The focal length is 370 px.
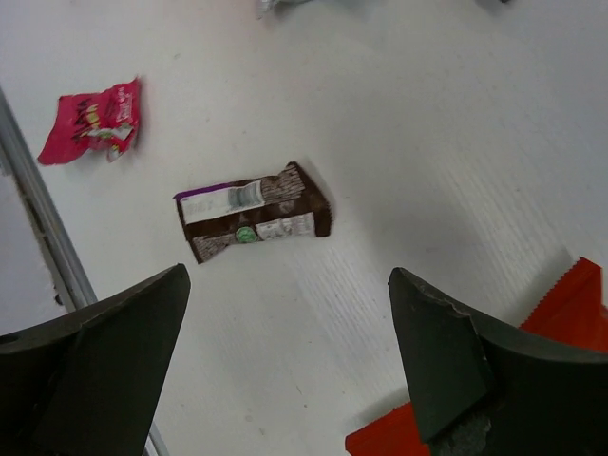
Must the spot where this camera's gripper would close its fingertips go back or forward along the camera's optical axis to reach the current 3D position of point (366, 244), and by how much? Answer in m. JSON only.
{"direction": "forward", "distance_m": 0.124}

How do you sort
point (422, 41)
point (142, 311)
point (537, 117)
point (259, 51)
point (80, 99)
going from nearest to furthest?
point (142, 311)
point (537, 117)
point (422, 41)
point (259, 51)
point (80, 99)

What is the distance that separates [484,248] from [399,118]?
10.6 cm

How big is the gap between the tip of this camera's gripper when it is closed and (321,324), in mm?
150

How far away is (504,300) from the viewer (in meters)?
0.243

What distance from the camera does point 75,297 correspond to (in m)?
0.393

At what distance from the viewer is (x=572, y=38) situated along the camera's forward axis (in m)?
0.223

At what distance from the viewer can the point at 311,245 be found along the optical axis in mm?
288

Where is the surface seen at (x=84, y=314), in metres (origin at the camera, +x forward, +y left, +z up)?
(0.093, 0.055, -0.020)

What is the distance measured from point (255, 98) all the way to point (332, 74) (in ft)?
0.217

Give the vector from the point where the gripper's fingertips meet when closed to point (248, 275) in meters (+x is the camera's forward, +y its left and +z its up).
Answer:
(0.159, 0.040, -0.018)

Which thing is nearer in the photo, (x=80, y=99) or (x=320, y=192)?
(x=320, y=192)

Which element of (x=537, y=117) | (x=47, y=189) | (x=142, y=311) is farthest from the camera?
(x=47, y=189)

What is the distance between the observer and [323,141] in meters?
0.281

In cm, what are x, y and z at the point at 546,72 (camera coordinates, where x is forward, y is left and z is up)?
(22.8, -15.0, 10.0)

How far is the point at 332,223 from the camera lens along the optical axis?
28.1 cm

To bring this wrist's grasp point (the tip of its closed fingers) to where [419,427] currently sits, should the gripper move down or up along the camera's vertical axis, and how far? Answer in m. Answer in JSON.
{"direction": "down", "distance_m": 0.043}

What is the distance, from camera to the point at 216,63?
0.310 m

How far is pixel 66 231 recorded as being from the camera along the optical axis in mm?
391

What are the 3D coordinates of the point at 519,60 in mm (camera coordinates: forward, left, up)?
(233, -136, 110)

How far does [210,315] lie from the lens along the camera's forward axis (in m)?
0.324

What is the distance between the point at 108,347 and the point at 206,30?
0.301 metres

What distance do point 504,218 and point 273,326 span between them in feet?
0.618

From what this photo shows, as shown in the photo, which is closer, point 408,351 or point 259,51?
point 408,351

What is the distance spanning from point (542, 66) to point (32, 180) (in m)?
0.486

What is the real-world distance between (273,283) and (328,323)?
5.4cm

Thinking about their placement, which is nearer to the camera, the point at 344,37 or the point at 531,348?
the point at 531,348
